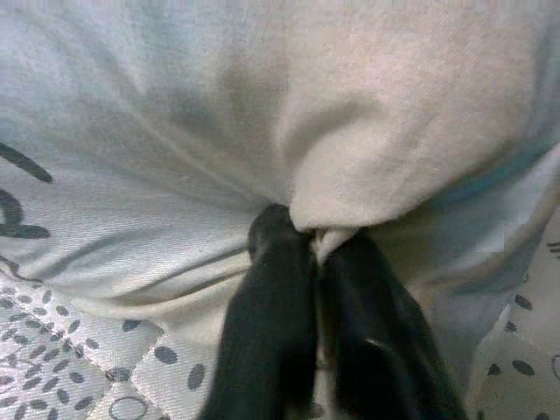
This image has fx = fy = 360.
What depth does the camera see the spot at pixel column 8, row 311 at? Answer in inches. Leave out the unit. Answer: 4.2
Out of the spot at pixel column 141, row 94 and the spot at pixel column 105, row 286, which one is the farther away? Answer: spot at pixel column 105, row 286
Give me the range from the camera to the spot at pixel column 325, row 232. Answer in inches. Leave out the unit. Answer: 2.8
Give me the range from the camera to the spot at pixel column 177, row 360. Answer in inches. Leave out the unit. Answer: 4.2
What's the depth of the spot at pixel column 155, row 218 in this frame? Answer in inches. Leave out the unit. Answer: 3.8
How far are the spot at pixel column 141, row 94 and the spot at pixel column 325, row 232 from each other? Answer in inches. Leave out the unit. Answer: 1.7
